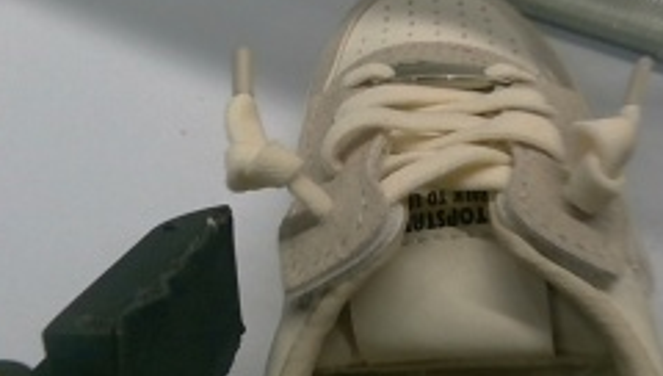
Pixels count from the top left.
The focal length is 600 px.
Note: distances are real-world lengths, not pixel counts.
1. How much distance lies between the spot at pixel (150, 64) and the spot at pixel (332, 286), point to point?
That's roughly 15.1 cm.
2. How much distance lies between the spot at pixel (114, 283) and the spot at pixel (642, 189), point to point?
That's roughly 13.4 cm.
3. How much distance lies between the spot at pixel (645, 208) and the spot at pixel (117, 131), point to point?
That's roughly 15.6 cm.
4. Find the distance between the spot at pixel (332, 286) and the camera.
8.0 cm from the camera.
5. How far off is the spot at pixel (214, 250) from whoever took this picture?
The depth is 8.9 cm.
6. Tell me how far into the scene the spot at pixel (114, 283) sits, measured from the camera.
7.7 cm, roughly.
